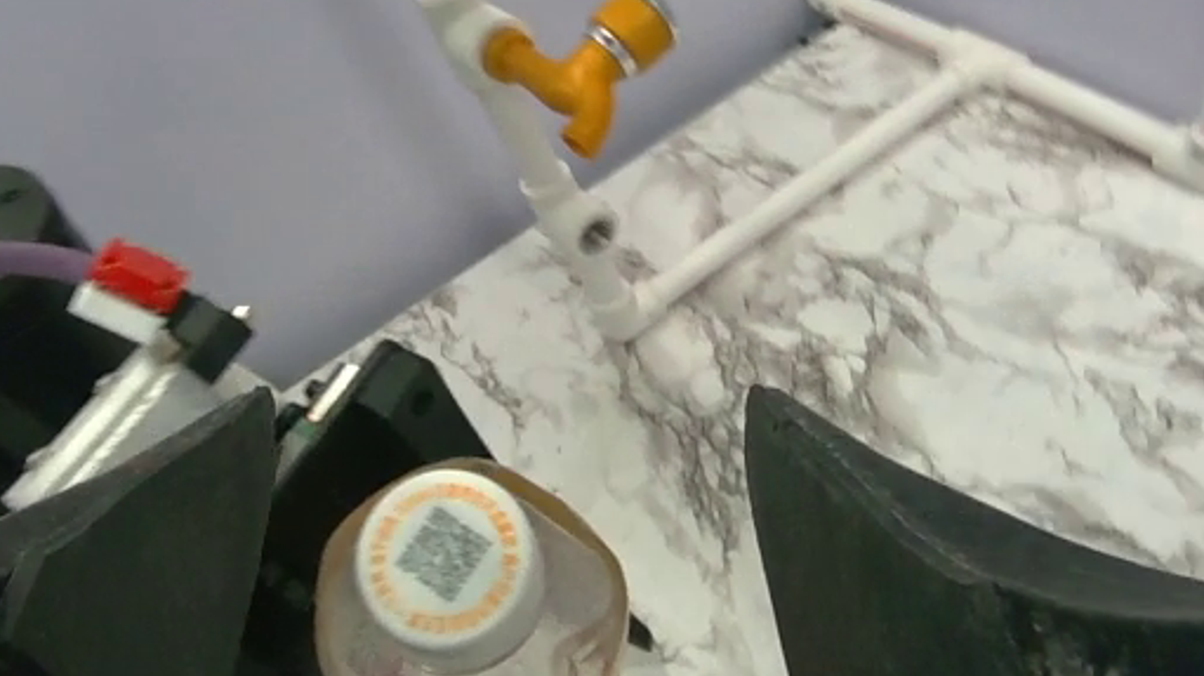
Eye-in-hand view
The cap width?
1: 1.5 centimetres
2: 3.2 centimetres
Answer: 2
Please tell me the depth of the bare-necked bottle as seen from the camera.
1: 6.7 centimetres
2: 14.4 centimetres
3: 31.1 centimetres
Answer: 2
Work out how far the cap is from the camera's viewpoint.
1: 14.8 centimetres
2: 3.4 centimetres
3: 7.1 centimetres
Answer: 1
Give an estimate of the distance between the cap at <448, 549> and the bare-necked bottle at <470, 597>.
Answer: 0.8 centimetres
